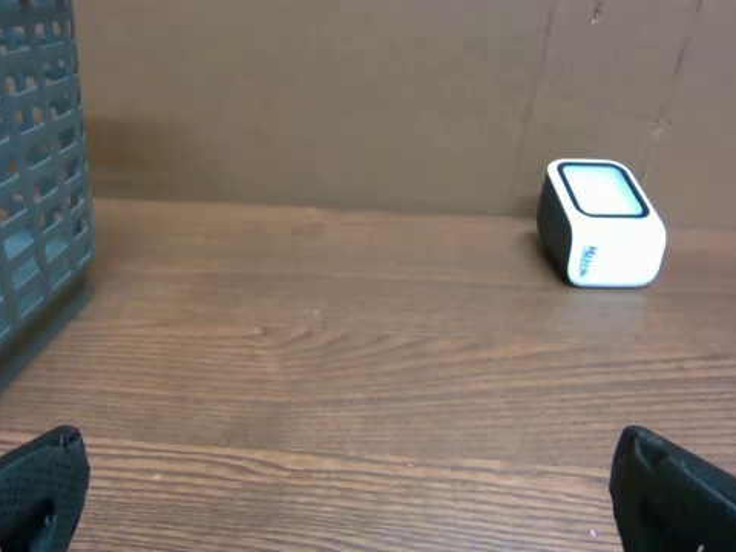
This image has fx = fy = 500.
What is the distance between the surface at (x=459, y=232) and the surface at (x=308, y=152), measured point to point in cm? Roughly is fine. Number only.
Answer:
20
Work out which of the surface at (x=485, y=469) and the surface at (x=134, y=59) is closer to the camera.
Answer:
surface at (x=485, y=469)
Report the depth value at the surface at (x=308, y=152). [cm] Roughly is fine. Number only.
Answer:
60
